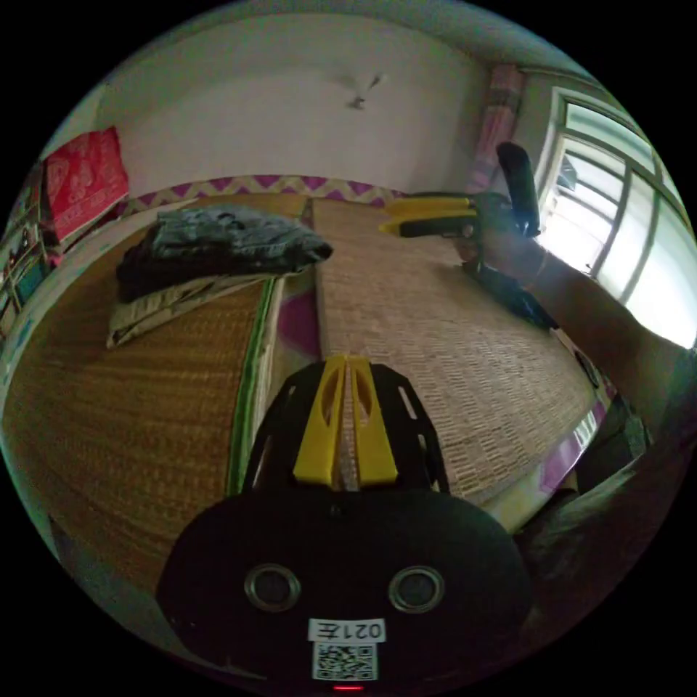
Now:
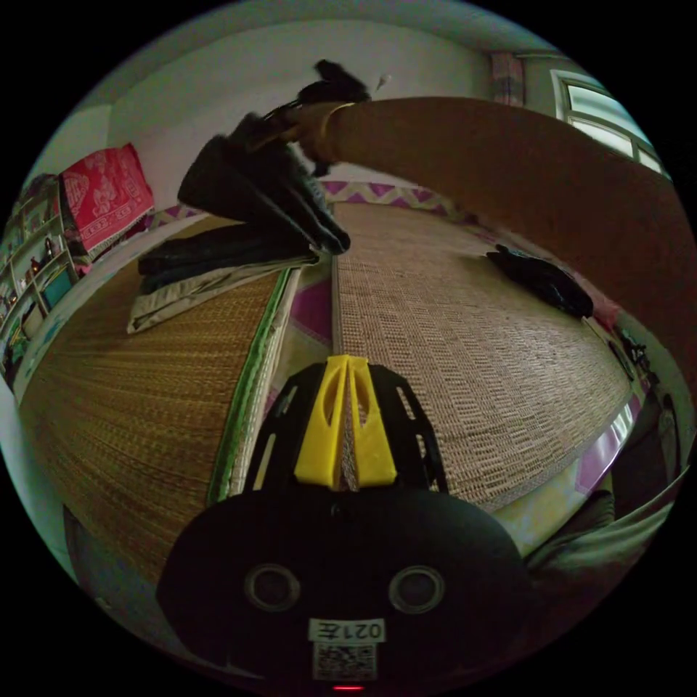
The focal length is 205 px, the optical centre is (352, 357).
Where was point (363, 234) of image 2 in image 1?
[343, 238]
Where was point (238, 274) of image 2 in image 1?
[221, 283]
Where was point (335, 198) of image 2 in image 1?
[313, 194]
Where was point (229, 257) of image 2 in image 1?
[211, 264]
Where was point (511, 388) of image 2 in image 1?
[482, 401]
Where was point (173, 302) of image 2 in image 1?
[154, 313]
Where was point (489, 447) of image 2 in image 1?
[463, 456]
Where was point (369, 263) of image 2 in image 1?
[351, 273]
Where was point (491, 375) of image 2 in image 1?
[465, 391]
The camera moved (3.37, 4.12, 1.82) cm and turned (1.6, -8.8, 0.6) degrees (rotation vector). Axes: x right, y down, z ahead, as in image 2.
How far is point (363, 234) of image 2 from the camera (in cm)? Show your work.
In image 1: (343, 238)
Lens distortion: too large to triangulate
Depth by eye ~ 78.2 cm
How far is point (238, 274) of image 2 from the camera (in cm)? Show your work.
In image 1: (221, 283)
Lens distortion: too large to triangulate
Depth by eye ~ 40.4 cm
